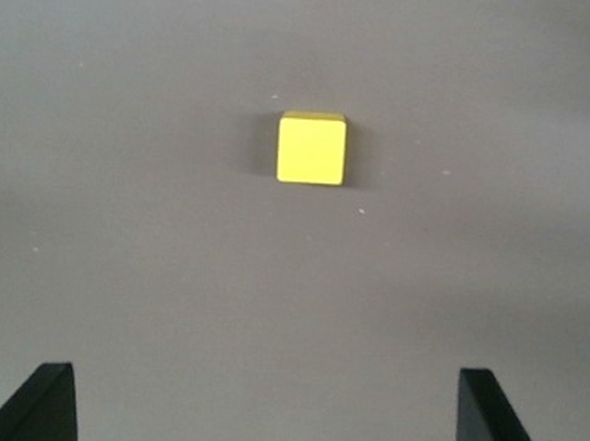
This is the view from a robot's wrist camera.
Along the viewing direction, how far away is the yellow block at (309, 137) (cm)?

The yellow block at (309, 137) sits about 50.2 cm away.

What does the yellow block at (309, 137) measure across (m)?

My estimate is 0.051 m.

